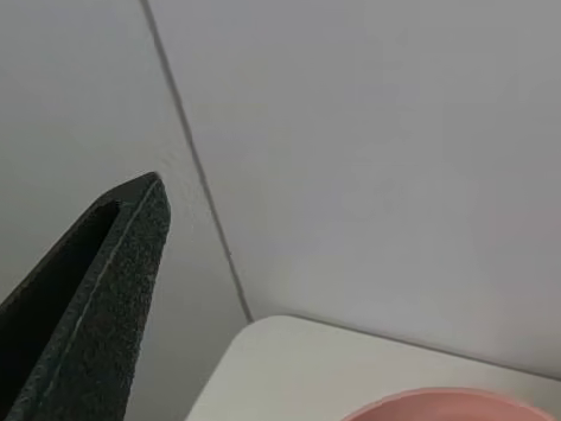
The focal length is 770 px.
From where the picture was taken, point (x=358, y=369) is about 44.9 centimeters away.
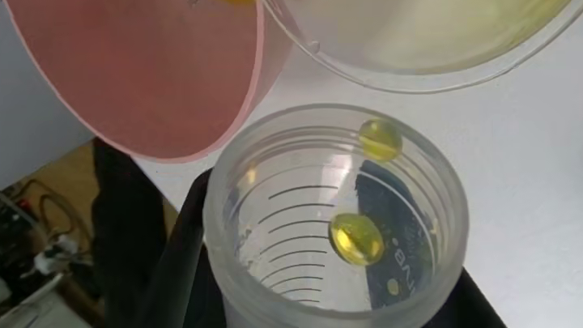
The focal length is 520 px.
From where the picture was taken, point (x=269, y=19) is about 16.9 centimeters away.
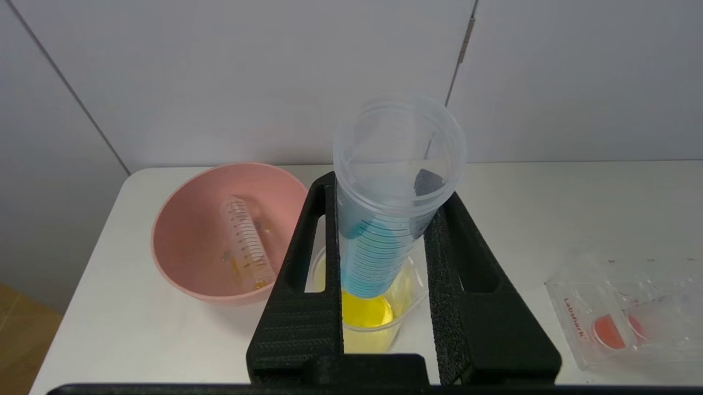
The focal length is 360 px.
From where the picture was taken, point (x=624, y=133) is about 45.4 centimeters away.
